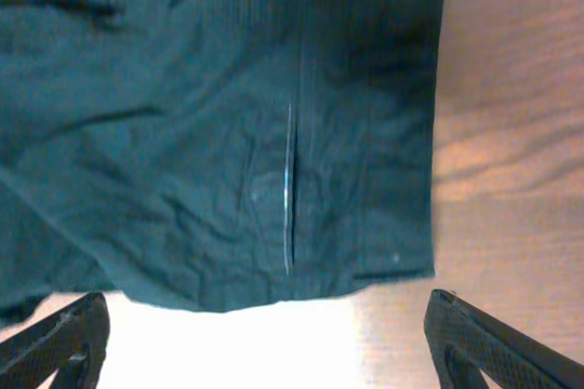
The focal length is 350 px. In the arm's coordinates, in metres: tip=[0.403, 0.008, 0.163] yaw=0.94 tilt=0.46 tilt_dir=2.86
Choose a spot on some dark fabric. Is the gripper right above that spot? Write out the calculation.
Dark fabric: at (176, 155)
Spot straight below the gripper: (303, 240)
Offset right in the image ≈ -0.091 m
Offset up in the image ≈ 0.064 m
Image right, in the arm's axes = (cos(yaw), sin(yaw)) = (cos(0.94), sin(0.94)) = (0.590, 0.808)
Image up, in the arm's axes = (-sin(yaw), cos(yaw)) = (-0.808, 0.590)
Move = offset right × image right + offset up × image up = -0.091 × (0.590, 0.808) + 0.064 × (-0.808, 0.590) = (-0.105, -0.036) m
Target = tip + move = (0.403, 0.008) + (-0.105, -0.036) = (0.298, -0.028) m
Length of the move = √((-0.105)² + (-0.036)²) = 0.111 m
Lined up (within 0.02 m)? 0.111 ≥ 0.02, so no
